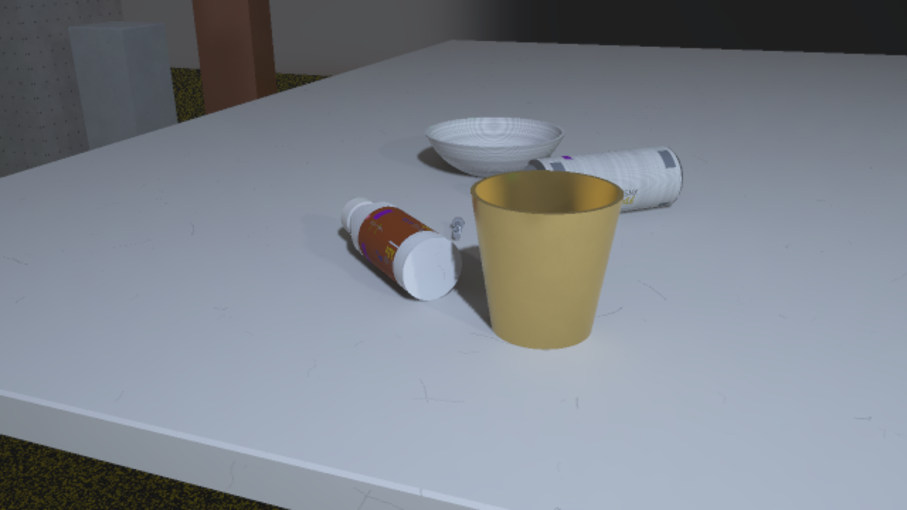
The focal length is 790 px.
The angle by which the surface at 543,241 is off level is 81°.
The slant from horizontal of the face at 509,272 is 81°.
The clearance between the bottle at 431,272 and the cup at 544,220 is 34 mm.
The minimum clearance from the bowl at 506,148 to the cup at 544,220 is 255 mm.
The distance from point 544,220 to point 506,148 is 341 mm.
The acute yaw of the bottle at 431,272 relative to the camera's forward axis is 29°.
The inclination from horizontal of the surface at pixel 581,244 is 81°.
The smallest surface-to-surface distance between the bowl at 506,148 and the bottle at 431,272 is 163 mm.
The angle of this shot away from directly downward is 69°.
